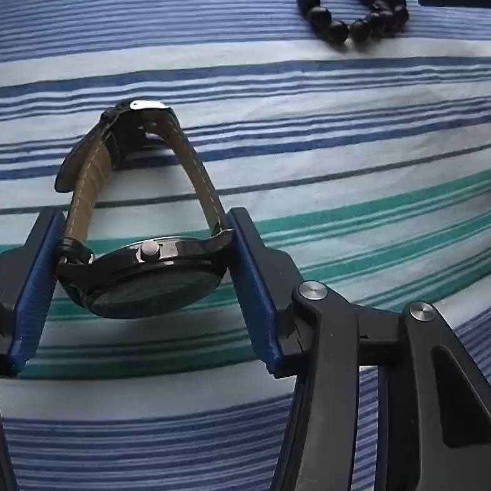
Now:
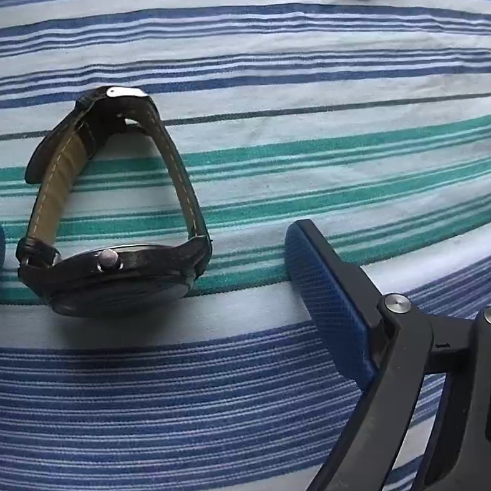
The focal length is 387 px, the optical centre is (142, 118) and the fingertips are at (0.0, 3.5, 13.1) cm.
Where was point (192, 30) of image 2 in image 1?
[187, 95]
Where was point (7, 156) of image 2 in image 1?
[3, 231]
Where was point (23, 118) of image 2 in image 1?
[17, 192]
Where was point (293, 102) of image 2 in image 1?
[290, 173]
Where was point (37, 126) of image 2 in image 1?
[32, 201]
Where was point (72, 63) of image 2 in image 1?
[64, 132]
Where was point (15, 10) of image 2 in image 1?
[4, 67]
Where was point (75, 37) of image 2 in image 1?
[67, 102]
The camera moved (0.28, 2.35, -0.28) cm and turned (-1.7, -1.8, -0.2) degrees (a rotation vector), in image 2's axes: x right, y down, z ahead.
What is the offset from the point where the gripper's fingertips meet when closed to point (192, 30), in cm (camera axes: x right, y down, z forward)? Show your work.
Same point in image 1: (187, 95)
Lens distortion: small
Without the rotation = (187, 95) rotated by (1.7, 1.8, 0.2) degrees = (200, 84)
Parallax in y = 84 - 30 = 54 px
Pixels from centre = 84 - 118 = -34 px
Depth = (focal length * move down - pixels from centre * move ahead) / parallax = (387 * 2.35 - (-34) * (-0.28)) / 54 = (909.45 - 9.52) / 54 = 899.93 / 54 = 16.7 cm
Right of the camera = (x - centre x) * depth / focal length = (192 - 142) * 16.7 / 387 = 2.2 cm
Down from the camera = (y - centre y) * depth / focal length = (30 - 118) * 16.7 / 387 = -3.8 cm
Offset = (right, down, depth) - fingertips = (2.2, -3.8, 16.7) - (0.0, 3.5, 13.1) = (2.2, -7.3, 3.6) cm
Is that point where the fingertips would close? no
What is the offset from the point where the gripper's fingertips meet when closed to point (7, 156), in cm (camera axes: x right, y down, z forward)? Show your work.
Same point in image 1: (3, 231)
Lens distortion: too large to triangulate
Estimated depth ~ 13.6 cm
Right of the camera ~ -5.0 cm
Down from the camera ~ 1.4 cm
Offset = (right, down, depth) - fingertips = (-5.0, 1.4, 13.6) - (0.0, 3.5, 13.1) = (-5.0, -2.1, 0.5) cm
Is that point where the fingertips would close? no
